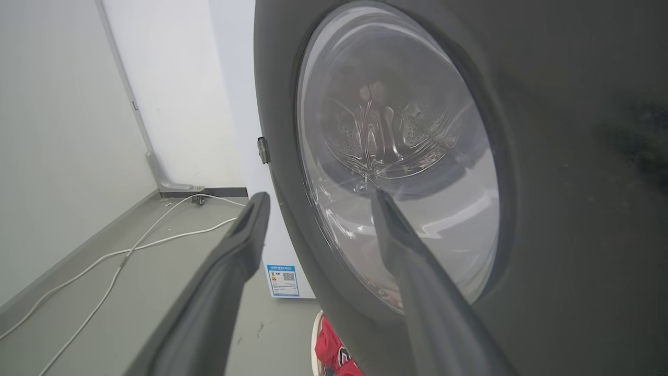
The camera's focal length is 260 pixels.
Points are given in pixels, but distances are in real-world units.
The distance from the spot at (219, 25) to the spot at (155, 202) is 1106 mm.
The distance from the spot at (167, 274) to the spot at (284, 285) is 444 mm.
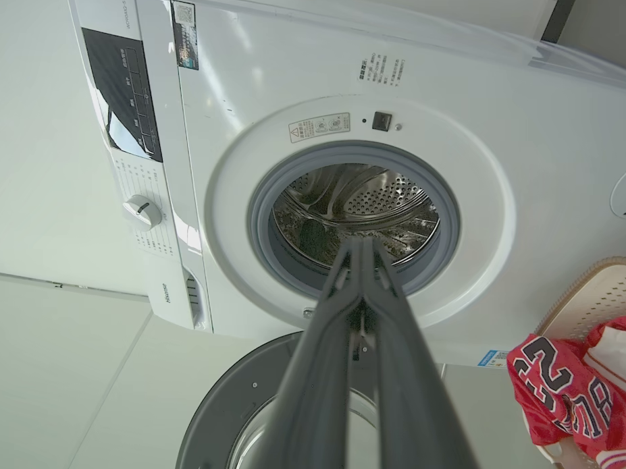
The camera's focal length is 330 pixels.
The distance from the spot at (491, 410) to the spot at (209, 67) is 1054 mm.
The distance from the spot at (152, 337) to the spot at (279, 111) is 1474 mm.
